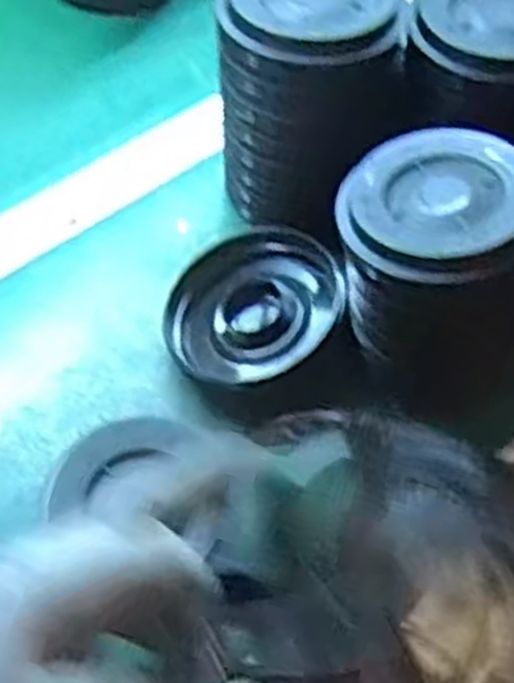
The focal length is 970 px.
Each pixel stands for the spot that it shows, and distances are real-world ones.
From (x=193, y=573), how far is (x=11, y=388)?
0.372 m

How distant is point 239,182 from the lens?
735 millimetres

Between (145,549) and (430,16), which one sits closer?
(145,549)

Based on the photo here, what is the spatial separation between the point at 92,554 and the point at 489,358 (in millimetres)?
386

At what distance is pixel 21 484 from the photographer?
62.3 cm

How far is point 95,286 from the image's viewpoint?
71.1 centimetres

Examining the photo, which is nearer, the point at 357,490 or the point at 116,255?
the point at 357,490

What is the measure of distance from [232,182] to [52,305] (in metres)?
0.164

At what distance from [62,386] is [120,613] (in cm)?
36.3

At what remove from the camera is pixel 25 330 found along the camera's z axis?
0.690 meters

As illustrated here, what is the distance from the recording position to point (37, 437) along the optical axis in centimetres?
63.7

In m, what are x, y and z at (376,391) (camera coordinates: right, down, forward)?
(0.080, 0.033, 0.645)

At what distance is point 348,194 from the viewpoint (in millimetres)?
584

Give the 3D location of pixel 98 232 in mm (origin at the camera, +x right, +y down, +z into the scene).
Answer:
(-119, -82, 730)

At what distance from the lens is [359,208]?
1.886 feet

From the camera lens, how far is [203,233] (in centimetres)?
73.7

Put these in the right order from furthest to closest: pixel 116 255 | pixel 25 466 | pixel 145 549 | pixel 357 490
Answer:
1. pixel 116 255
2. pixel 25 466
3. pixel 357 490
4. pixel 145 549

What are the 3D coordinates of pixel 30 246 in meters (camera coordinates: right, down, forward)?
(-0.166, -0.070, 0.719)

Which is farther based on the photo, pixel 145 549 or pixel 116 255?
pixel 116 255

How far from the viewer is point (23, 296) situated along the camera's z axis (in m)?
0.703

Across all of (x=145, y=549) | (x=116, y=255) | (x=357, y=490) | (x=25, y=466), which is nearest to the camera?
(x=145, y=549)

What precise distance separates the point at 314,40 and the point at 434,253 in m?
0.173

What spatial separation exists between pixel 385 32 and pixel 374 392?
0.235m
